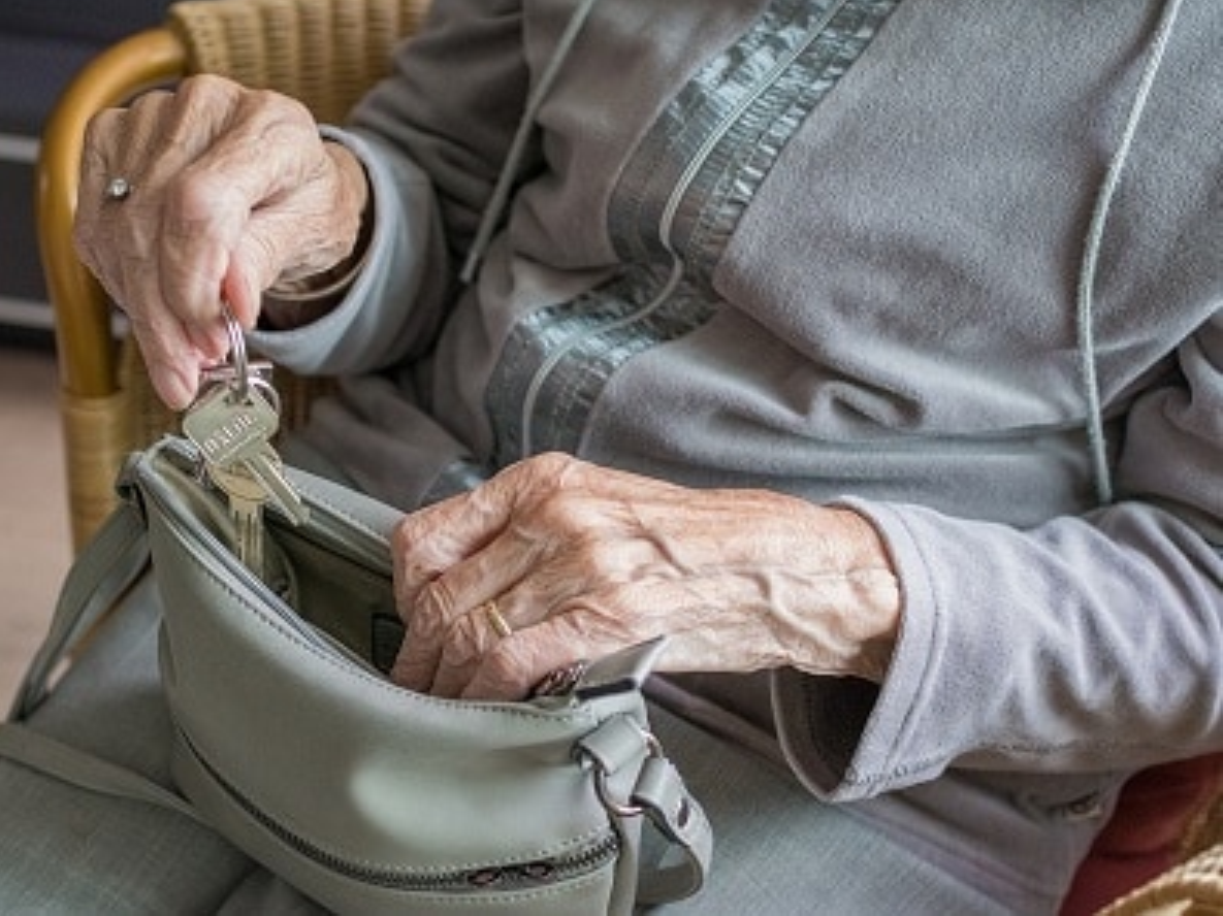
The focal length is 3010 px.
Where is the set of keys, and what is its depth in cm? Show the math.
Location: (243, 447)
Edge pixels: (224, 314), (261, 574)
Span in the image = sqrt((261 - 224)^2 + (574 - 314)^2) = 263 px
True span: about 9.4 cm
Distance = focal length * true span / span in the image = 3010 * 9.4 / 263 = 107.6 cm
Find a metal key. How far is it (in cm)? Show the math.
Location: (243, 440)
Edge pixels: (208, 391), (304, 521)
Span in the image = sqrt((304 - 208)^2 + (521 - 391)^2) = 162 px
True span: about 5.7 cm
Distance = focal length * true span / span in the image = 3010 * 5.7 / 162 = 105.9 cm
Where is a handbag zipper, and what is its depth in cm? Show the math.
Location: (428, 880)
Edge pixels: (190, 753), (608, 864)
Span in the image = sqrt((608 - 190)^2 + (864 - 753)^2) = 432 px
True span: about 14.7 cm
Distance = focal length * true span / span in the image = 3010 * 14.7 / 432 = 102.4 cm
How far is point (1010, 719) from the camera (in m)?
1.088
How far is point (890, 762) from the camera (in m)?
1.085
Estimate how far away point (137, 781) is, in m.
1.162
